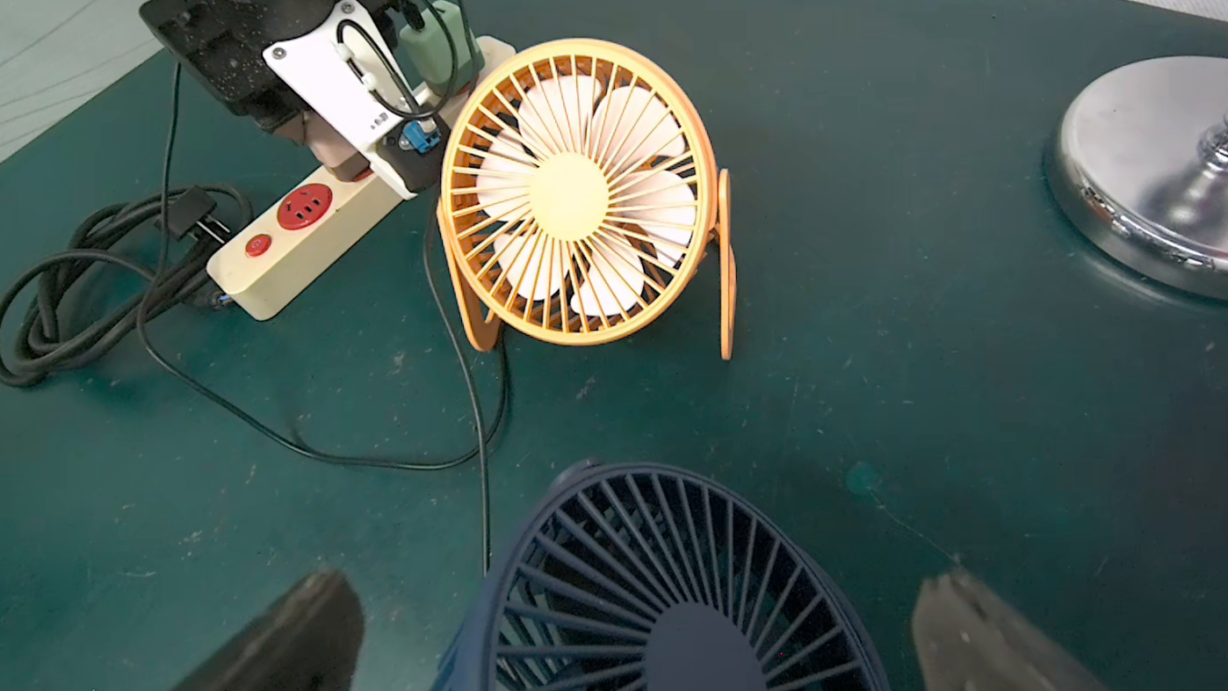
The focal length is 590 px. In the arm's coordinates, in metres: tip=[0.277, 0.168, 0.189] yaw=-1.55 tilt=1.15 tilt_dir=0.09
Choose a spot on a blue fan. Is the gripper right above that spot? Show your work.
Blue fan: at (662, 671)
Where the gripper would land: (666, 680)
Gap right in the picture ≈ -0.001 m
Gap up in the picture ≈ 0.002 m
Picture right, in the arm's axes = (cos(yaw), sin(yaw)) = (cos(-1.55), sin(-1.55)) = (0.021, -1.000)
Picture up, in the arm's axes = (-sin(yaw), cos(yaw)) = (1.000, 0.021)
Move = gap right × picture right + gap up × picture up = -0.001 × (0.021, -1.000) + 0.002 × (1.000, 0.021) = (0.002, 0.001) m
New position = tip + move = (0.277, 0.168) + (0.002, 0.001) = (0.279, 0.169) m
Length of the move = √(0.002² + 0.001²) = 0.002 m
Lined up (within 0.02 m)? 0.002 < 0.02, so yes
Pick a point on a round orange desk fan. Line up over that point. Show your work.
Round orange desk fan: at (586, 187)
Where the gripper would land: (666, 680)
Gap right in the picture ≈ -0.031 m
Gap up in the picture ≈ 0.187 m
Picture right, in the arm's axes = (cos(yaw), sin(yaw)) = (cos(-1.55), sin(-1.55)) = (0.021, -1.000)
Picture up, in the arm's axes = (-sin(yaw), cos(yaw)) = (1.000, 0.021)
Move = gap right × picture right + gap up × picture up = -0.031 × (0.021, -1.000) + 0.187 × (1.000, 0.021) = (0.186, 0.035) m
New position = tip + move = (0.277, 0.168) + (0.186, 0.035) = (0.463, 0.203) m
Length of the move = √(0.186² + 0.035²) = 0.189 m
Lined up already (within 0.02 m)? 0.189 ≥ 0.02, so no
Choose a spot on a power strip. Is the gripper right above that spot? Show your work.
Power strip: at (322, 216)
Where the gripper would land: (666, 680)
Gap right in the picture ≈ -0.224 m
Gap up in the picture ≈ 0.251 m
Picture right, in the arm's axes = (cos(yaw), sin(yaw)) = (cos(-1.55), sin(-1.55)) = (0.021, -1.000)
Picture up, in the arm's axes = (-sin(yaw), cos(yaw)) = (1.000, 0.021)
Move = gap right × picture right + gap up × picture up = -0.224 × (0.021, -1.000) + 0.251 × (1.000, 0.021) = (0.246, 0.229) m
New position = tip + move = (0.277, 0.168) + (0.246, 0.229) = (0.523, 0.397) m
Length of the move = √(0.246² + 0.229²) = 0.336 m
Lined up (within 0.02 m)? 0.336 ≥ 0.02, so no
